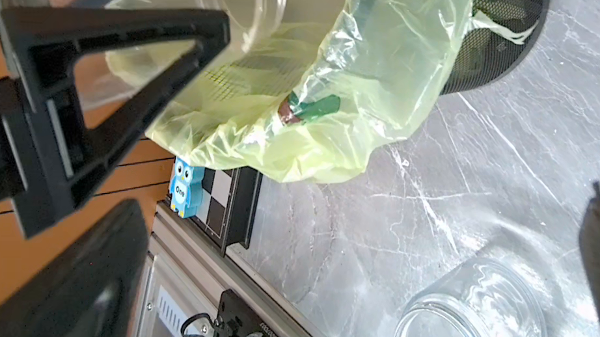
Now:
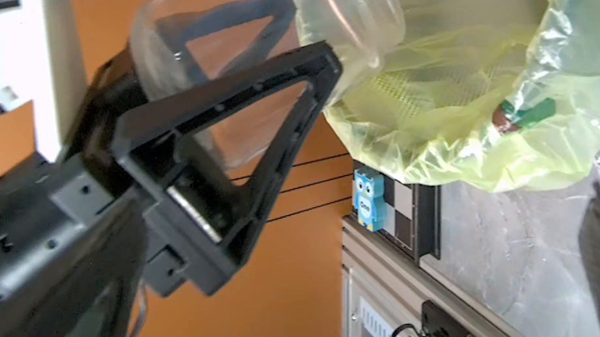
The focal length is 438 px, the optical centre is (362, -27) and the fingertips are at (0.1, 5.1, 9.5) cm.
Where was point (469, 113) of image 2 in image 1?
[271, 102]
